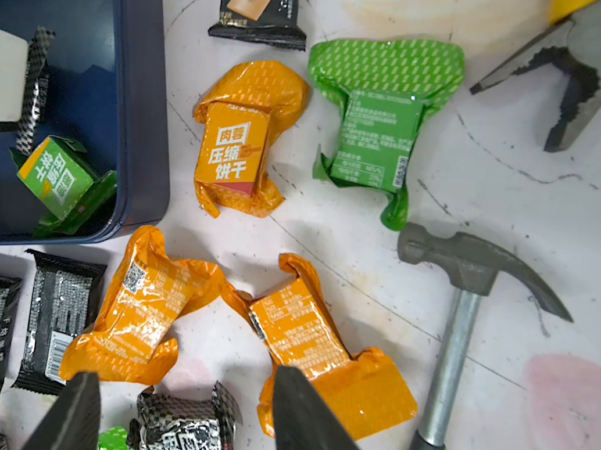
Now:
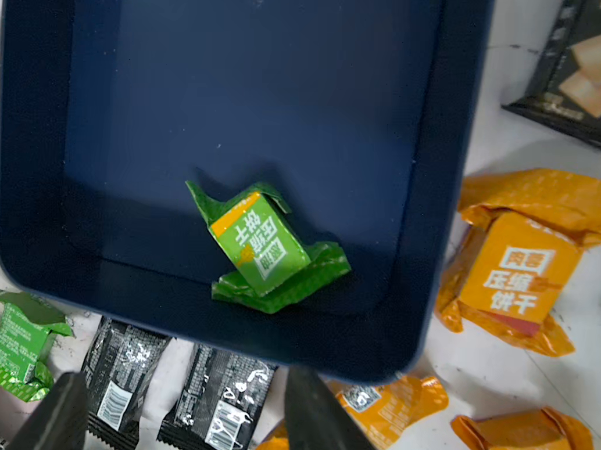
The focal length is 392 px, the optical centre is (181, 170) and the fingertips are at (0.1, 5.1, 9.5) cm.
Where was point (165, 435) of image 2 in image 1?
[19, 383]
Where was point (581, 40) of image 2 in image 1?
out of view
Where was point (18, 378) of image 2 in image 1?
out of view
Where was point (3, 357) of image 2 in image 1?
out of view
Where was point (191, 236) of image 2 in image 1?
[24, 196]
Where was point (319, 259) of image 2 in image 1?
[104, 179]
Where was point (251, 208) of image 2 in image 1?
[45, 150]
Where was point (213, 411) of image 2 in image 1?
[48, 345]
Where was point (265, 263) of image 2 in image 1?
[60, 191]
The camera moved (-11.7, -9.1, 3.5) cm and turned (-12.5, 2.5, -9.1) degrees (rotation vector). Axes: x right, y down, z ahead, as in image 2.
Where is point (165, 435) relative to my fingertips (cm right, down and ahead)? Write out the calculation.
Match in image 1: (19, 383)
Lens distortion: small
With the camera's turn undone = (19, 383) rotated by (12.5, -2.5, 9.1) degrees = (-11, 259)
Shift in x = -11 - 165 = -176 px
Pixels from centre = -11 - 181 = -192 px
Depth = (focal length · move right - pixels from centre · move ahead) / shift = (392 · (-11.7) - (-192) · 3.5) / (-176) = (-4586.4 - (-672)) / (-176) = -3914.4 / (-176) = 22.2 cm
Right of the camera ≈ -0.9 cm
Down from the camera ≈ 14.0 cm
From the fingertips = (right, down, depth) - fingertips = (-0.9, 14.0, 22.2) - (0.1, 5.1, 9.5) = (-1.0, 8.9, 12.7) cm
Would closing now pinch that exact spot? no
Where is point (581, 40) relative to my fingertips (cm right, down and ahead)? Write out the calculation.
Match in image 1: out of view, so can't triangulate
Depth ≈ 15.1 cm
Right of the camera ≈ 15.5 cm
Down from the camera ≈ -4.7 cm
From the fingertips = (right, down, depth) - fingertips = (15.5, -4.7, 15.1) - (0.1, 5.1, 9.5) = (15.4, -9.8, 5.6) cm
Would closing now pinch that exact spot? no
